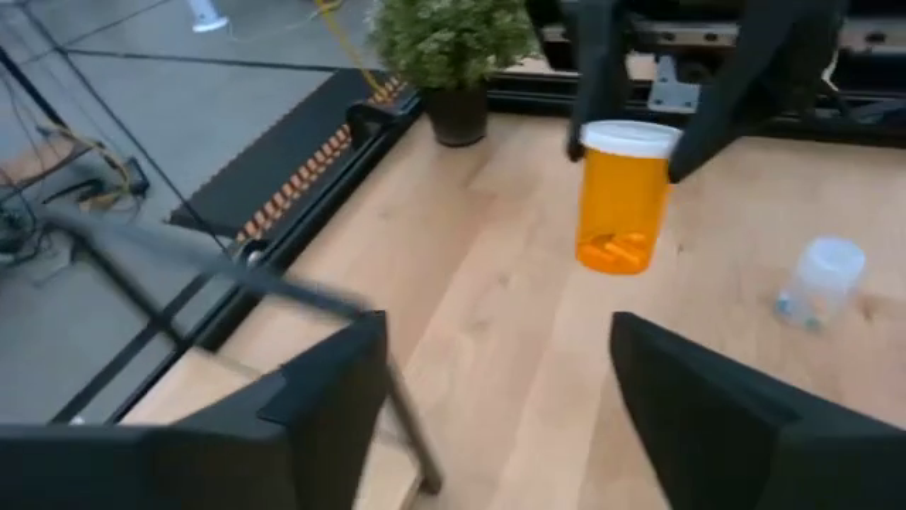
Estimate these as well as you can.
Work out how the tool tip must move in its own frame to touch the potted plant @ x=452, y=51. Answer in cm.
left by 1.6, up by 9.2, forward by 36.4
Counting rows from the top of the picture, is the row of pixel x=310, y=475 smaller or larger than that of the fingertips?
Larger.
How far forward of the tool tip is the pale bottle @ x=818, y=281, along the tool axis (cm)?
17.7
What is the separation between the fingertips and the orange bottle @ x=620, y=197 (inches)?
4.9
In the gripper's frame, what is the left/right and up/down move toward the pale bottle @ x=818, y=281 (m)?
right by 0.224, down by 0.058
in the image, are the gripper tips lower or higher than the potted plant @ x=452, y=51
Lower.
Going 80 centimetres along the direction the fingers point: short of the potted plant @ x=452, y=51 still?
Nope.
